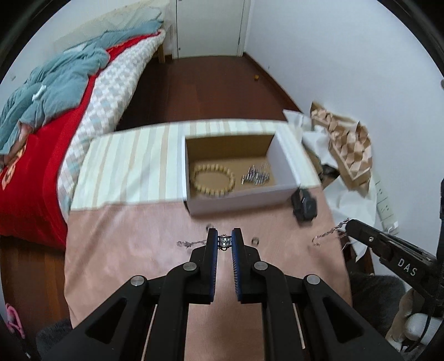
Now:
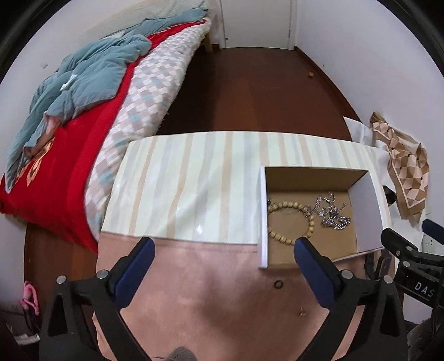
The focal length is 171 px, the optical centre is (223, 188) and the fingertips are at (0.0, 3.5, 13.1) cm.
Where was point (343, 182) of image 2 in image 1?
[258, 147]
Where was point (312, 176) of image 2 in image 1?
[228, 143]
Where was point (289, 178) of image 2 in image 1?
[207, 145]
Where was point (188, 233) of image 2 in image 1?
[136, 196]
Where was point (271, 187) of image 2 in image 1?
[195, 154]
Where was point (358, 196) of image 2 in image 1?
[272, 156]
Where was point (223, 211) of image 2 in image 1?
[161, 176]
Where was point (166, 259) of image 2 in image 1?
[120, 220]
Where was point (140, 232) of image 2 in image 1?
[100, 203]
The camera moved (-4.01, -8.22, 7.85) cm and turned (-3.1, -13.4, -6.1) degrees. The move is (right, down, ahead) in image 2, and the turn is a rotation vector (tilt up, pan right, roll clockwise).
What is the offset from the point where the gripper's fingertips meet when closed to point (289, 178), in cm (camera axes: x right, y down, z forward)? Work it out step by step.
In image 1: (207, 145)
Lens distortion: small
With the camera's turn undone = (207, 145) rotated by (3.1, 13.4, 6.1) degrees = (253, 135)
Shift in y = 135 - 178 = -43 px
Pixels from centre = 135 - 188 = -53 px
Depth = (focal length × move down - pixels from centre × move ahead) / shift = (171 × (-8.22) - (-53) × 7.85) / (-43) = (-1405.62 - (-416.05)) / (-43) = -989.57 / (-43) = 23.0 cm
Right of the camera ≈ 9.5 cm
Down from the camera ≈ -1.4 cm
Offset = (right, down, depth) - fingertips = (9.5, -1.4, 23.0) - (0.0, 3.5, 13.1) = (9.5, -4.9, 9.9) cm
If I closed now, would that point be between the fingertips? no
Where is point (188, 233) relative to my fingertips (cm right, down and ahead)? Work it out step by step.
In image 1: (136, 196)
Lens distortion: small
With the camera's turn undone = (136, 196) rotated by (3.1, 13.4, 6.1) degrees = (182, 180)
Shift in y = 180 - 233 = -53 px
Pixels from centre = 180 - 188 = -8 px
Depth = (focal length × move down - pixels from centre × move ahead) / shift = (171 × (-8.22) - (-8) × 7.85) / (-53) = (-1405.62 - (-62.8)) / (-53) = -1342.82 / (-53) = 25.3 cm
Right of the camera ≈ -5.5 cm
Down from the camera ≈ 6.8 cm
Offset = (right, down, depth) - fingertips = (-5.5, 6.8, 25.3) - (0.0, 3.5, 13.1) = (-5.5, 3.3, 12.2) cm
If I closed now, would that point be between the fingertips? no
